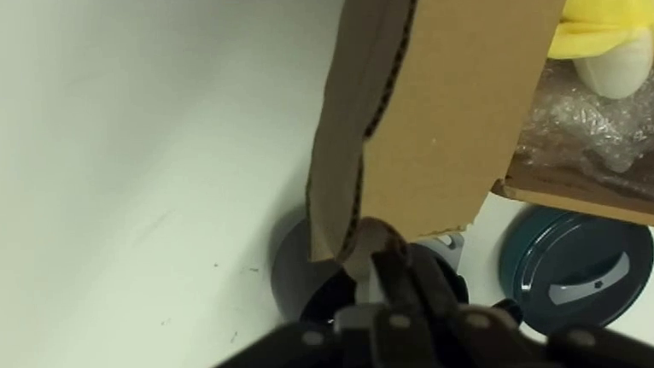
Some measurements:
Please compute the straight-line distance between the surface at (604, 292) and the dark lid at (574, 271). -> 3.4 cm.
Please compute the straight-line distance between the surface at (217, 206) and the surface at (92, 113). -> 10.2 cm.
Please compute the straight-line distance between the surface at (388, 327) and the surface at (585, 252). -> 39.2 cm.
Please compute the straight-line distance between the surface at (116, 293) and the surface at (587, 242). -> 34.4 cm.
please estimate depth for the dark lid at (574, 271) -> 47.6 cm.
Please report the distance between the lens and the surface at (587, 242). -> 47.2 cm.
